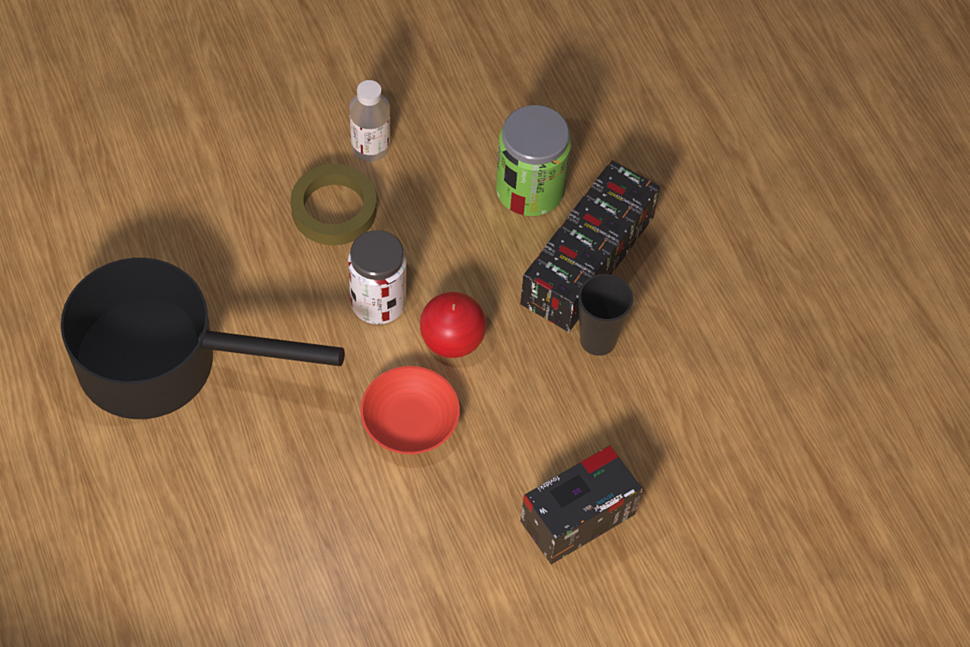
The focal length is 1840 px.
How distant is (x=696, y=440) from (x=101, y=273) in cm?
73.5

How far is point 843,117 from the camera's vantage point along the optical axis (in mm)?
2439

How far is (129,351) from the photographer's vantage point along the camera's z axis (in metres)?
2.221

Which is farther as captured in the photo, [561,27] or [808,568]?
[561,27]

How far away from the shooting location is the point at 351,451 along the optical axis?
2170mm

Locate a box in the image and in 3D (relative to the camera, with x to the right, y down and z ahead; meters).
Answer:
(580, 504), at (0.108, 0.203, 2.064)

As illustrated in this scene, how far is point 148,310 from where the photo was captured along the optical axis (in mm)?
2250

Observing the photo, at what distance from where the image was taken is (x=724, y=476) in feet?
7.120

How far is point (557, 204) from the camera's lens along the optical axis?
2343 millimetres

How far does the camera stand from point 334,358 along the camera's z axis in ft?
6.864

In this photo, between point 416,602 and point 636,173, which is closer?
point 416,602

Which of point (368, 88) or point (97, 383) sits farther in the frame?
point (368, 88)

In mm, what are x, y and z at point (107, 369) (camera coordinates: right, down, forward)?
(-454, 55, 2208)

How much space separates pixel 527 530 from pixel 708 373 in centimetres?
30.7

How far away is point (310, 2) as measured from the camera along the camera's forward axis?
8.216 feet

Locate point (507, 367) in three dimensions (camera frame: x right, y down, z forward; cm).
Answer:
(2.7, 5.3, 223.3)

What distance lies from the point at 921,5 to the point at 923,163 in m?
0.267

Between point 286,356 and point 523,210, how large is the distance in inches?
15.61
